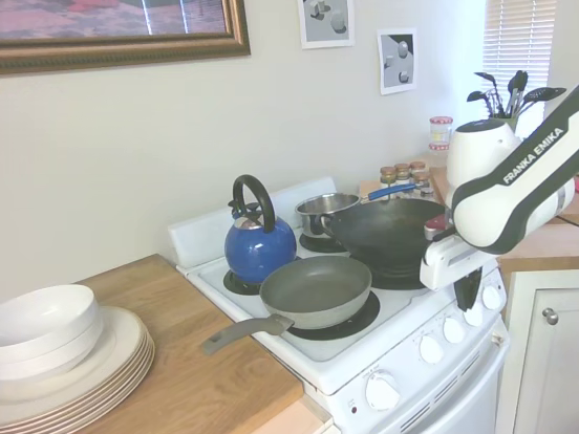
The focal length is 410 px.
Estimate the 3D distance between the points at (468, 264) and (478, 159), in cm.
19.2
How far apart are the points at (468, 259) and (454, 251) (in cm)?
4.6
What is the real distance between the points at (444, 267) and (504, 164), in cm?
23.4
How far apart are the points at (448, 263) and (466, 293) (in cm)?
10.5
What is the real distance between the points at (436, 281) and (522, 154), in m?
0.274
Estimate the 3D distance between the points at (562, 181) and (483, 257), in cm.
29.3
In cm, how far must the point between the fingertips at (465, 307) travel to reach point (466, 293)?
5.2
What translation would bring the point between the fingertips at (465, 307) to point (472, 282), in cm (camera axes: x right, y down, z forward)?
0.1, -5.3, -3.8
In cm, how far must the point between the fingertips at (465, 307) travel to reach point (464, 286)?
6.9
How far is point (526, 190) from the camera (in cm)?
45.4
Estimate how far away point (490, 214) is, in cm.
48.7
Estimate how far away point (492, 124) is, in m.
0.581
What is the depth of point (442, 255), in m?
0.638
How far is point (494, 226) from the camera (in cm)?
48.9
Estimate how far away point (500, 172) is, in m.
0.470
